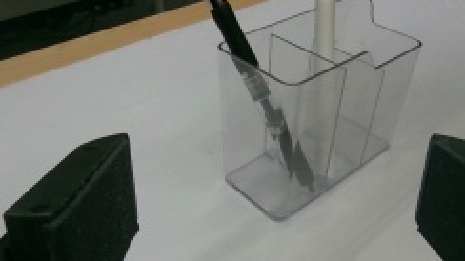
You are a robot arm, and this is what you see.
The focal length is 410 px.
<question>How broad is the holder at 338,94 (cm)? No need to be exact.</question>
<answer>13 cm</answer>
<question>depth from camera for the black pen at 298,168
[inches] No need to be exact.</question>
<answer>10 in</answer>
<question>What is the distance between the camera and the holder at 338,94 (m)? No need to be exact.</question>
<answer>0.23 m</answer>
